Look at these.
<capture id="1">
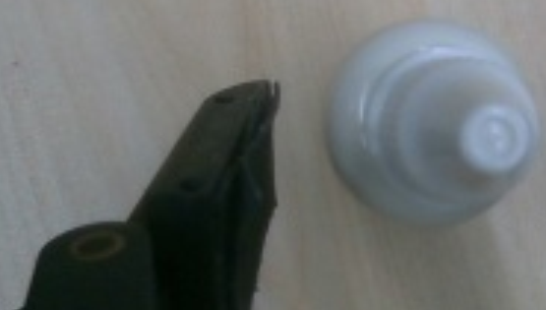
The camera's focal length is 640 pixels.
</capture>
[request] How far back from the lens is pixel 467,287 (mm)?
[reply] about 141 millimeters
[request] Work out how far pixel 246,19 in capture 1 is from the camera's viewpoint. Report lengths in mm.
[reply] about 139 millimeters
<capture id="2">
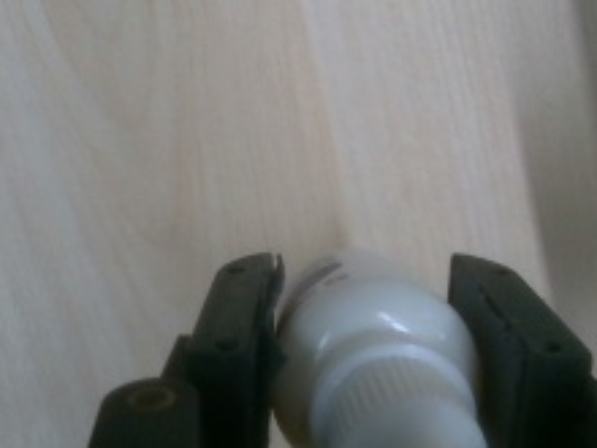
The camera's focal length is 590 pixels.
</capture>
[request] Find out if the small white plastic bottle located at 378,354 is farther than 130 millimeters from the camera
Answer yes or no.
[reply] no
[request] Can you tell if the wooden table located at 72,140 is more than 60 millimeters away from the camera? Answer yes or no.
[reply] yes
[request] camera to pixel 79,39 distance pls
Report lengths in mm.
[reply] about 145 millimeters
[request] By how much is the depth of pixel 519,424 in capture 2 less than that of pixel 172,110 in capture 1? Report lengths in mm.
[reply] 69 millimeters
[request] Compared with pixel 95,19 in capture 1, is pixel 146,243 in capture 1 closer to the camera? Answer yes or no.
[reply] yes
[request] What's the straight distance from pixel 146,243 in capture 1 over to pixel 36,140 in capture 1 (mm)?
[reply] about 85 millimeters
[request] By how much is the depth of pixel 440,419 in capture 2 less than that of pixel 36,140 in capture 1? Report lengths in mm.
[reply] 79 millimeters
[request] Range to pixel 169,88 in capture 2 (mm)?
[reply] about 147 millimeters
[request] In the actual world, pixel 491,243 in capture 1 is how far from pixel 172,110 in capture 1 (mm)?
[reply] about 76 millimeters
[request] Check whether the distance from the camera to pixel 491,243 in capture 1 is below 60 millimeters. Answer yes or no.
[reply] no
